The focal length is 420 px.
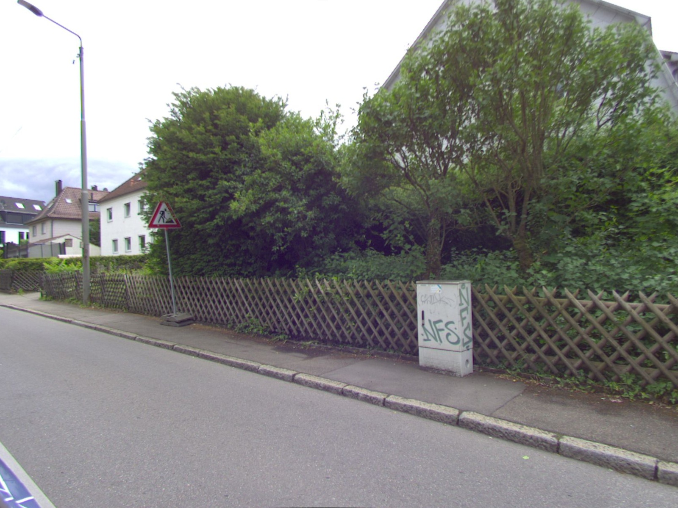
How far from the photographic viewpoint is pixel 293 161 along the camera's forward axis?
8.08 meters

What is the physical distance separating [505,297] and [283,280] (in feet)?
12.7

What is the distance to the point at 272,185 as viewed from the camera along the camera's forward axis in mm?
7785

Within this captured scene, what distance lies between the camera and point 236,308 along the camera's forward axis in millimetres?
8440

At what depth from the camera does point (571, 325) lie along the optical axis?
15.6 ft

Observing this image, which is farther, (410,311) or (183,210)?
(183,210)

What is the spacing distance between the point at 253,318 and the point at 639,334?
6.24 meters

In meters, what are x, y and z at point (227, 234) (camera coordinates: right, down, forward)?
(-2.33, -0.39, 8.74)

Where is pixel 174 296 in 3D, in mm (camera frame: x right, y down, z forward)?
(-4269, 1058, 10815)

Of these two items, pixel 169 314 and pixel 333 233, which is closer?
pixel 333 233

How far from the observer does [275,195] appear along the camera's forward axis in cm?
754

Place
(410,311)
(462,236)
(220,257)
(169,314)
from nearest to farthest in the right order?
1. (410,311)
2. (462,236)
3. (220,257)
4. (169,314)

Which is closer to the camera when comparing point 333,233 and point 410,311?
point 410,311

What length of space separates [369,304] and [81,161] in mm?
11651

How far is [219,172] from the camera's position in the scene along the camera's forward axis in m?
8.83

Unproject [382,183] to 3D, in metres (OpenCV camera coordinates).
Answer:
(0.70, -1.11, 6.80)

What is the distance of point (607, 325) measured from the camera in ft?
16.3

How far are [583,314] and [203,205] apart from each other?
22.3 feet

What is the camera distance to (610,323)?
5.08 m

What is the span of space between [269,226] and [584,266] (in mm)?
4990

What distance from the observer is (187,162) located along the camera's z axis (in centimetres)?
902

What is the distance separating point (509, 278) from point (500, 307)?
52 centimetres

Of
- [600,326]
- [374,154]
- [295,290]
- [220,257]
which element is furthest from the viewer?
[220,257]
